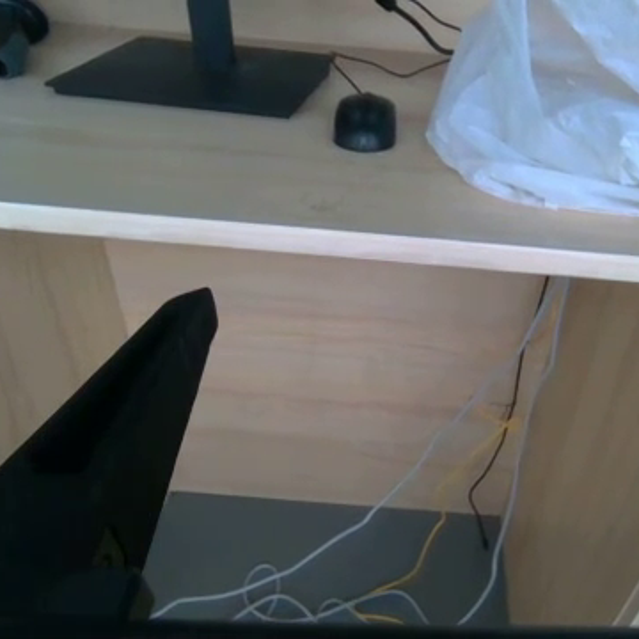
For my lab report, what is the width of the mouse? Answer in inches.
1.8 inches
